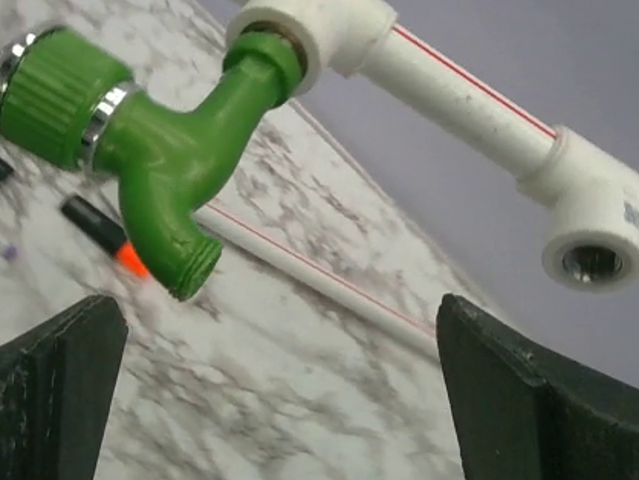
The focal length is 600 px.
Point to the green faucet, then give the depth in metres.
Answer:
(152, 144), 0.165 metres

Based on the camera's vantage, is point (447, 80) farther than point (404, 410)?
No

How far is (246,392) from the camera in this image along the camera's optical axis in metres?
0.56

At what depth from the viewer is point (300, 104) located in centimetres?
84.5

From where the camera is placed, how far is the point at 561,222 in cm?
24.3

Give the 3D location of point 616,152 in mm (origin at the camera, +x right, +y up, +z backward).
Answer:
(315, 93, -641)

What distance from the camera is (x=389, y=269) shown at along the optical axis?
0.74m

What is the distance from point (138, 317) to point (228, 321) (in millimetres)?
89

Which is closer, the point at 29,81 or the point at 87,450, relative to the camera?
the point at 87,450

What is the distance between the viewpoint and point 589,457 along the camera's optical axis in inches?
2.78

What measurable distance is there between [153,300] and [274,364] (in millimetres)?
132

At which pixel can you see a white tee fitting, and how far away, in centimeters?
[311,12], 21.0 centimeters

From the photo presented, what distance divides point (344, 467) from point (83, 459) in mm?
479

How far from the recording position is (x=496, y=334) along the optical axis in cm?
11.1

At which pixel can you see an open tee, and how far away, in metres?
(593, 249), 0.249 metres

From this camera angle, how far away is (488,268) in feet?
2.62

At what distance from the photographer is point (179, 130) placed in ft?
0.56

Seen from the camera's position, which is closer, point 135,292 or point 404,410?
point 135,292

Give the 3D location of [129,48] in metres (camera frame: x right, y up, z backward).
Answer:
(-0.238, 0.240, -0.736)

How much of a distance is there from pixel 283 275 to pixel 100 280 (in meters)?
0.20
